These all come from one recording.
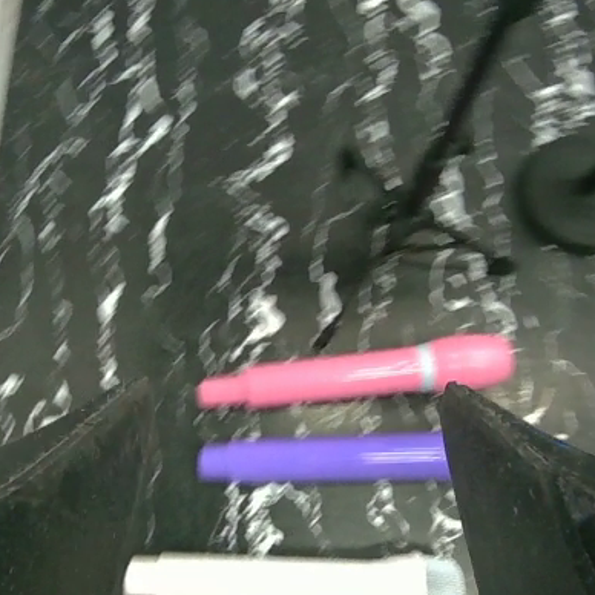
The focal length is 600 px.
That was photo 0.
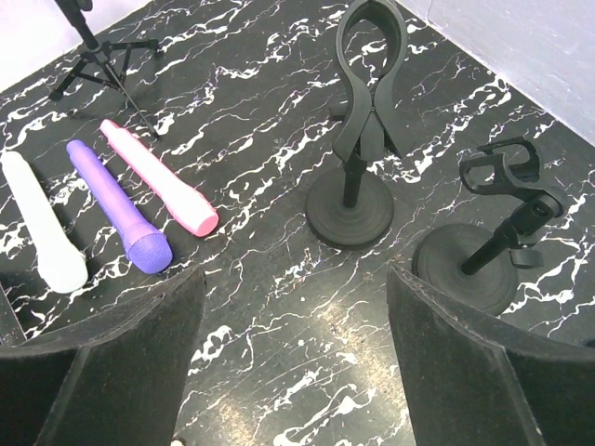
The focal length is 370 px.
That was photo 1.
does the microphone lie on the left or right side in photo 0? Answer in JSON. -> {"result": "right"}
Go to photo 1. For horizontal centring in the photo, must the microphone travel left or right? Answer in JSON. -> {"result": "right"}
